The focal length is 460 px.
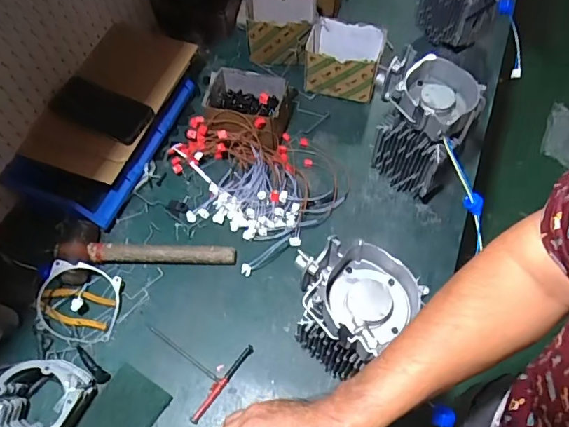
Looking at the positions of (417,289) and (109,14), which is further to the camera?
(109,14)

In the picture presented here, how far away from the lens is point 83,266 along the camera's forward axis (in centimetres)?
70.5

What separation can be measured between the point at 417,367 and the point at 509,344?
0.08 meters

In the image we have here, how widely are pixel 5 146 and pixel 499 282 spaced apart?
0.74m

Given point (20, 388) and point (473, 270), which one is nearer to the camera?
point (473, 270)

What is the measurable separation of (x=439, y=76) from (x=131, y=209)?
1.819 feet

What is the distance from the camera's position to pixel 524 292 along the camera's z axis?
1.190 feet

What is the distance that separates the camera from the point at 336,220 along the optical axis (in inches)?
31.37

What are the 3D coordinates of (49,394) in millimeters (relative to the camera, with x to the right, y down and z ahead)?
(-336, 259, 655)

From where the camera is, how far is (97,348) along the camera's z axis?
689 mm

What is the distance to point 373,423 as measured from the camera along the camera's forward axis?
0.39 metres

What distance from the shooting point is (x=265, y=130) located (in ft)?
2.64

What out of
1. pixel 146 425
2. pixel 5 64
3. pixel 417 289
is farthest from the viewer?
pixel 5 64

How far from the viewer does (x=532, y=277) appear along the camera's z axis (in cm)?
35.8

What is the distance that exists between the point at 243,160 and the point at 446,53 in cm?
53.5

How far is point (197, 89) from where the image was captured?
934 mm

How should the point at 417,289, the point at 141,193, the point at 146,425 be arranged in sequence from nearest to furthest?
the point at 417,289 < the point at 146,425 < the point at 141,193

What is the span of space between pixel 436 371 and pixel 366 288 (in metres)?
0.16

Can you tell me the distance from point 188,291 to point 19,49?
44.6 centimetres

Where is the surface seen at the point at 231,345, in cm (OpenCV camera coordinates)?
(-8.0, 19.9, 68.6)

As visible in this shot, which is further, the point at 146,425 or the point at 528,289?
the point at 146,425

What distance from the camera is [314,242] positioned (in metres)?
0.77

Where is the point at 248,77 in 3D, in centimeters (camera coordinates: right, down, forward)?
(-6.4, -24.3, 83.8)
